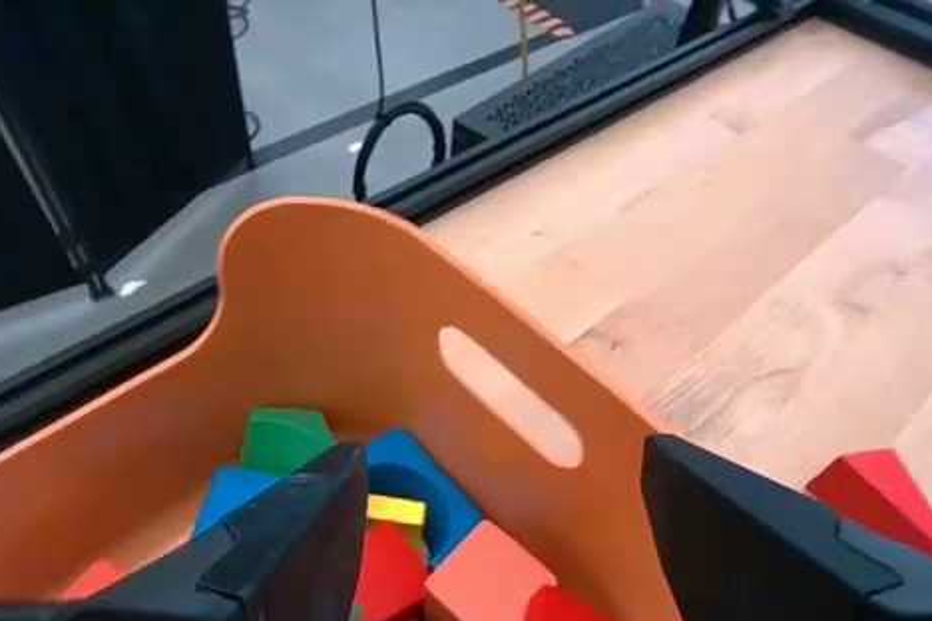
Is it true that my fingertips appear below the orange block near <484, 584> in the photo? no
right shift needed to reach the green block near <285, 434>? no
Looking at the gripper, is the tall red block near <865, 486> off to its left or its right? right
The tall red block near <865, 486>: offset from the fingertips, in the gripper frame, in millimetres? right by 166 mm, down by 83 mm and forward by 137 mm
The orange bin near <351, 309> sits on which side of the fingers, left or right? left
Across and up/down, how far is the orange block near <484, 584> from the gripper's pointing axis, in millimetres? right by 3 mm and down by 72 mm
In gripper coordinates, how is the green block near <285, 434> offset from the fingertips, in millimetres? left by 68 mm, down by 52 mm and forward by 122 mm
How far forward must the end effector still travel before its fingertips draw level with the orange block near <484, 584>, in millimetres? roughly 62 mm
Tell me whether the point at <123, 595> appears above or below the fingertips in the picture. below
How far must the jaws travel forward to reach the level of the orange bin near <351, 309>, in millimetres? roughly 123 mm
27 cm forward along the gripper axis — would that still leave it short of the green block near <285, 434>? no
